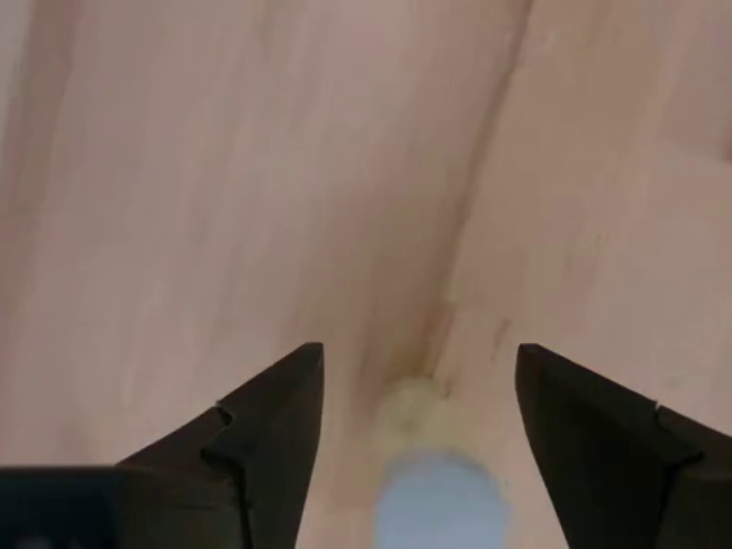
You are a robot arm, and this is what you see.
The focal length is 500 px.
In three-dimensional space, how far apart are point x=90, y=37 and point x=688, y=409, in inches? 8.4
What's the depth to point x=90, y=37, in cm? 14.3
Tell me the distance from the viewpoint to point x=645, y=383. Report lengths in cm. 14.9
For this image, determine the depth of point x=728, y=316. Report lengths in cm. 14.8
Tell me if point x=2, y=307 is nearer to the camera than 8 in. yes
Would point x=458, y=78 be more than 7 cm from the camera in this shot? yes
